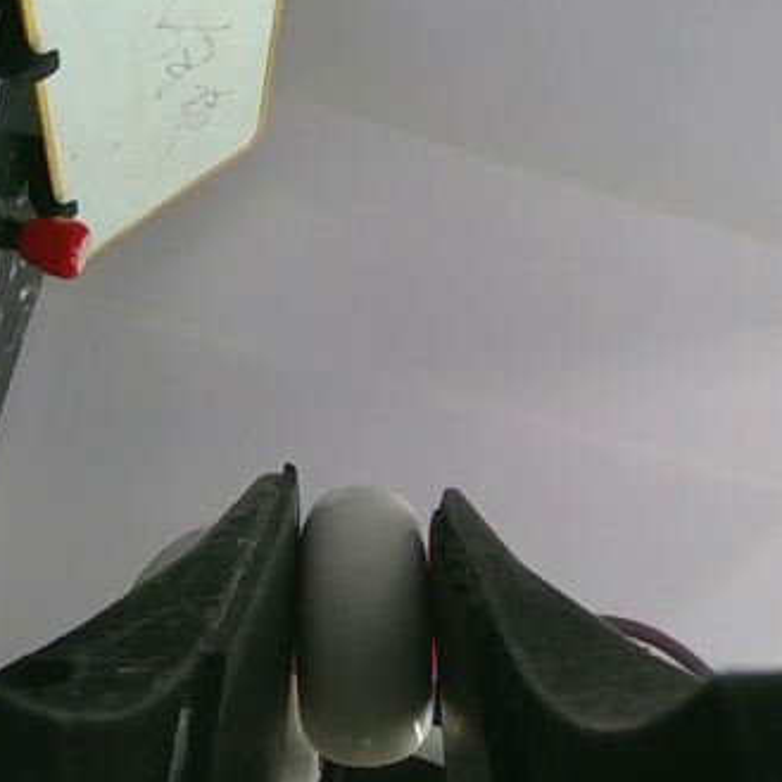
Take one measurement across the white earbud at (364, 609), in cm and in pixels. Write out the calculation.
Actual size ≈ 3.9 cm
Opposite edges: (364, 488), (364, 766)
Apparent size = 766 - 488 = 278 px
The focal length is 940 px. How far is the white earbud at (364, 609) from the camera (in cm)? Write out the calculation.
Depth = focal length · actual size / apparent size = 940 · 3.9 / 278 = 13.2 cm
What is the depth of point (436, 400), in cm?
83.4
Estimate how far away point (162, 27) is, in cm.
60.5
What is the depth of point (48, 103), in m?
0.570
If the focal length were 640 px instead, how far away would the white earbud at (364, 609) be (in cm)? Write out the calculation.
Depth = focal length · actual size / apparent size = 640 · 3.9 / 278 = 9.0 cm
